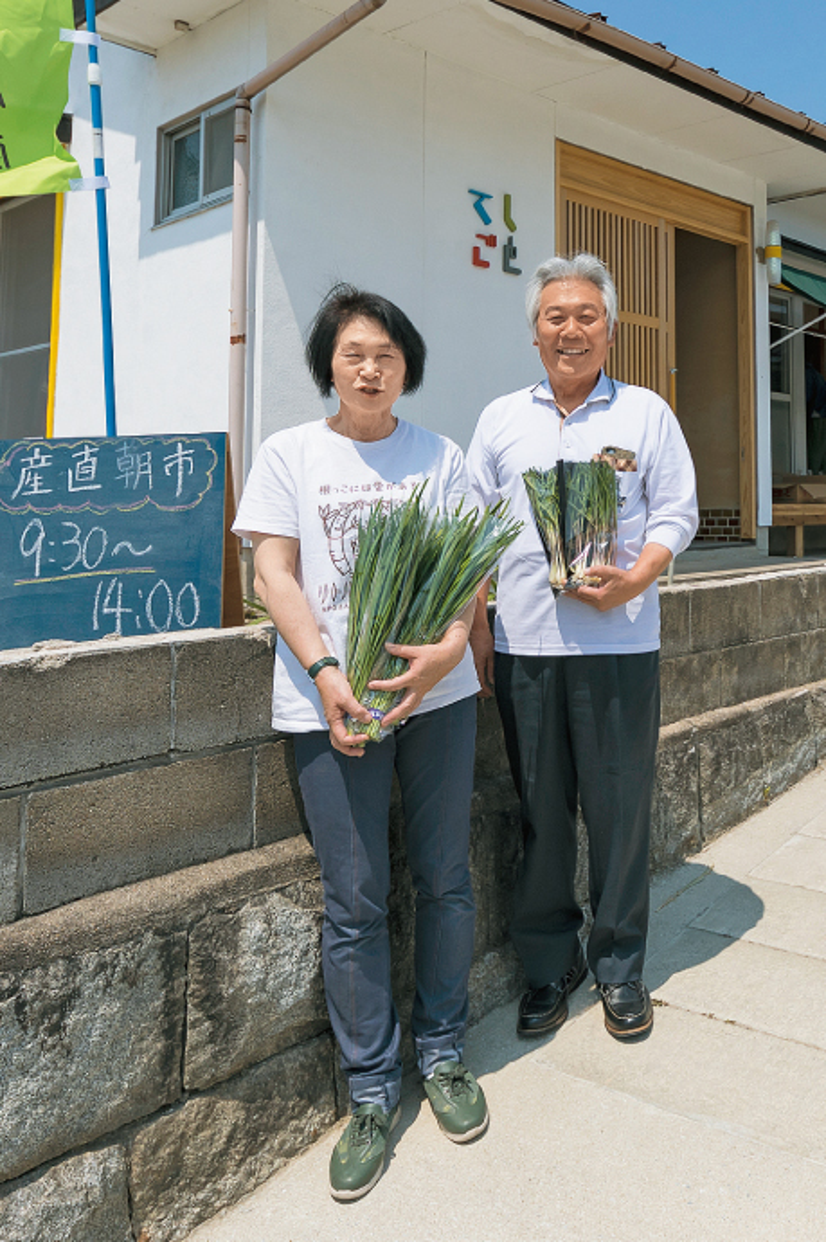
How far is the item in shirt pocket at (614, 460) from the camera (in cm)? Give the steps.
Edge pixels: (592, 457), (637, 468)
Real span: about 12.4 cm
Span in the image = sqrt((637 - 592)^2 + (468 - 457)^2) = 46 px
Focal length: about 1010 px
Distance = focal length * real span / span in the image = 1010 * 12.4 / 46 = 272.3 cm
